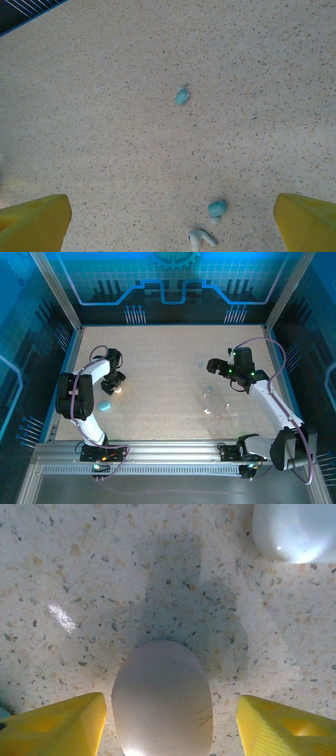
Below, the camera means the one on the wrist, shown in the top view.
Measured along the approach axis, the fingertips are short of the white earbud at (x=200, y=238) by 8.5 cm.
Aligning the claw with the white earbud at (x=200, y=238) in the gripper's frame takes 3.4 cm right and 14.5 cm down.
